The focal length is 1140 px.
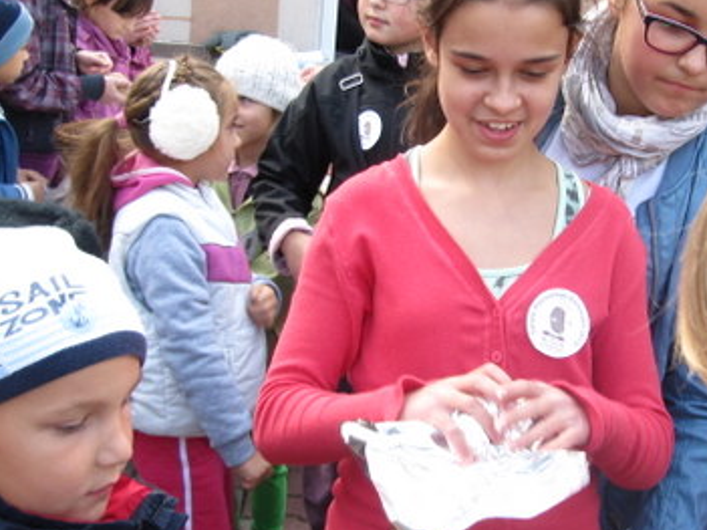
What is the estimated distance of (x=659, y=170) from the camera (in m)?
1.93

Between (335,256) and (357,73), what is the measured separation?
1164mm

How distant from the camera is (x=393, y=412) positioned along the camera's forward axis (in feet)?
5.12

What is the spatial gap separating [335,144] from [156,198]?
440 millimetres

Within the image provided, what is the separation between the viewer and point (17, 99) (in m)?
4.37

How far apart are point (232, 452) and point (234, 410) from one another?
106 millimetres

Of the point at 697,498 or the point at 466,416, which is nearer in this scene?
the point at 466,416

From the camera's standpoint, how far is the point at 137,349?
1552mm

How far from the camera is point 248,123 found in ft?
11.9

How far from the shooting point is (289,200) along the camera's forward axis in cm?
283

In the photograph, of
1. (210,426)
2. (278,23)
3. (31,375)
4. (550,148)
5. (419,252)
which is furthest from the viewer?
(278,23)

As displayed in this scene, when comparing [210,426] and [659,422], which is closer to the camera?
[659,422]

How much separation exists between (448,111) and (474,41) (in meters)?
0.12

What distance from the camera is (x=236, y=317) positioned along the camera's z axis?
9.50 ft

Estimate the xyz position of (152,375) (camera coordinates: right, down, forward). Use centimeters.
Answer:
(-46, 26, 272)

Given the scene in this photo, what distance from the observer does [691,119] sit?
188 centimetres

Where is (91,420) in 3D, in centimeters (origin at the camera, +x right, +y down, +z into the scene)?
(-33, 20, 150)

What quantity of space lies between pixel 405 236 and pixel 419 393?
28cm

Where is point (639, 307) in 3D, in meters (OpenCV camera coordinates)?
(0.45, 0.07, 1.78)

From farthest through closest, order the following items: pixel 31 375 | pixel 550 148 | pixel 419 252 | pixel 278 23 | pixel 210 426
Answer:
pixel 278 23 → pixel 210 426 → pixel 550 148 → pixel 419 252 → pixel 31 375

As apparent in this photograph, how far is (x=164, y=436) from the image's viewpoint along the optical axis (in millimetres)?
2756

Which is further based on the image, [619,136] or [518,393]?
[619,136]

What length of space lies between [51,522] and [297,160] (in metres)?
1.52
